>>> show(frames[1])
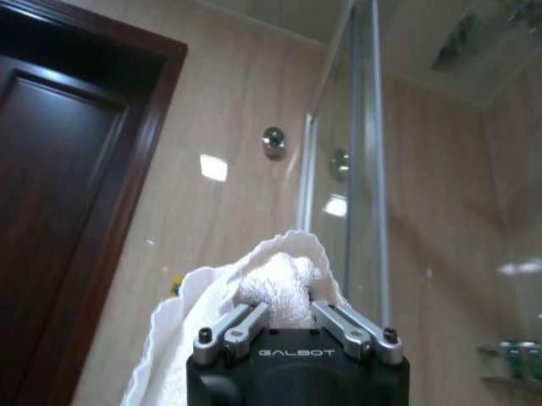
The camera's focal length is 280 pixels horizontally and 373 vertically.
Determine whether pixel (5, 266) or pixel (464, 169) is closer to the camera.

Pixel (5, 266)

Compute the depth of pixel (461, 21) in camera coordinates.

Approximately 104.8 cm

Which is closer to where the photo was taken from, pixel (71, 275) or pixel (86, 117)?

Pixel (71, 275)

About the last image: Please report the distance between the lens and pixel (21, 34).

Approximately 104.8 cm

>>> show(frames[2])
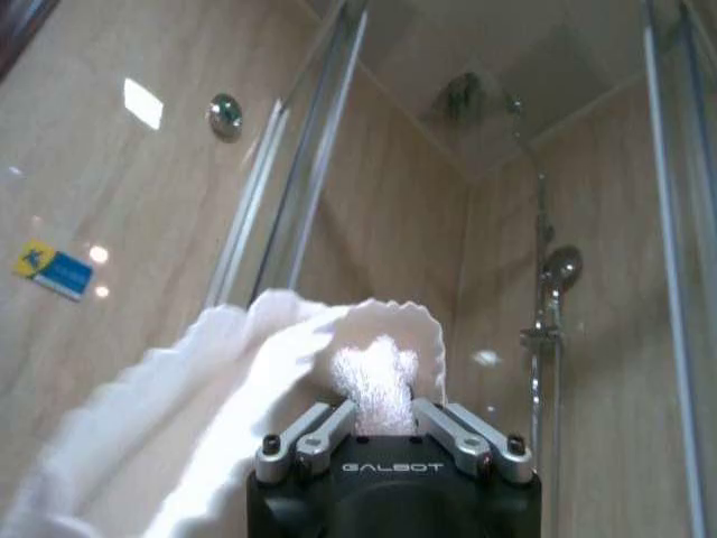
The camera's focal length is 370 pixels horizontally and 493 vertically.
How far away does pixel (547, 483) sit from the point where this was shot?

Approximately 88.3 cm

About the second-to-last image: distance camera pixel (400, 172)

Approximately 109.5 cm

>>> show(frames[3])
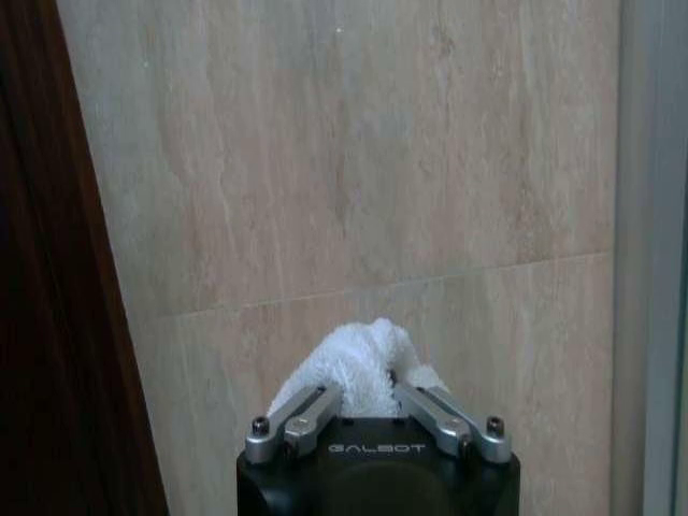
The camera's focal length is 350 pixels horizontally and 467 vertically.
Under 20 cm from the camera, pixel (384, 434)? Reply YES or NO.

YES

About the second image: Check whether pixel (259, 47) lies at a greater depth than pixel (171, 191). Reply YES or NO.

YES

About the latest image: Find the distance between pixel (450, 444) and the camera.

Approximately 12.6 cm

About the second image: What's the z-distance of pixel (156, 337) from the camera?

Approximately 83.4 cm

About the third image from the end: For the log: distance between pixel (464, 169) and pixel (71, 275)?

Approximately 149.0 cm

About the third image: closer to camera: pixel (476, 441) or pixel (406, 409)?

Pixel (476, 441)

